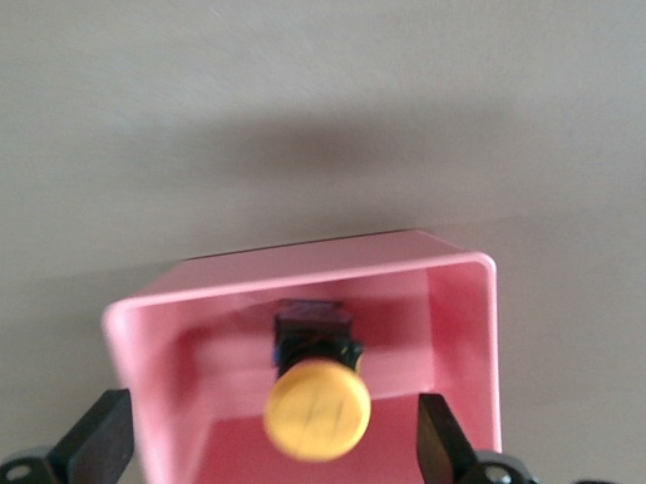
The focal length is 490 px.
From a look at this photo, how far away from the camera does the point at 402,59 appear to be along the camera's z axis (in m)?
0.23

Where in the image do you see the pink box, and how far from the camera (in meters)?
(459, 304), 0.225 meters

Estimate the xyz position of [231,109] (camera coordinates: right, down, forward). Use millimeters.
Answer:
(-45, -65, 234)

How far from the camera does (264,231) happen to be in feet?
0.82

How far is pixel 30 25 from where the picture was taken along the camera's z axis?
219 millimetres

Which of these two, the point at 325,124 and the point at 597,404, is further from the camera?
the point at 597,404

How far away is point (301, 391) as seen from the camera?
0.18m

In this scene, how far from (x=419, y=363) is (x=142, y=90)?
0.20 metres

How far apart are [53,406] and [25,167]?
13.3 centimetres

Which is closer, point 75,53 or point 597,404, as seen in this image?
point 75,53

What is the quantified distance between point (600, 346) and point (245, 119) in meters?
0.23

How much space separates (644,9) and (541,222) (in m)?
0.11

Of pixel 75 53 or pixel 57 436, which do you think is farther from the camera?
pixel 57 436

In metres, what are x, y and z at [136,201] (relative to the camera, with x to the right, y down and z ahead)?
(-0.094, -0.021, 0.242)

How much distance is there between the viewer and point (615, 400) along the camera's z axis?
289 millimetres

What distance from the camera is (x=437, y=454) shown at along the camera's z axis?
126mm

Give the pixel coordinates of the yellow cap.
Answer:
(317, 408)

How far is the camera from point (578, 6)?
0.23m

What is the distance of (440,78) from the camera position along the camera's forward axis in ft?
0.78
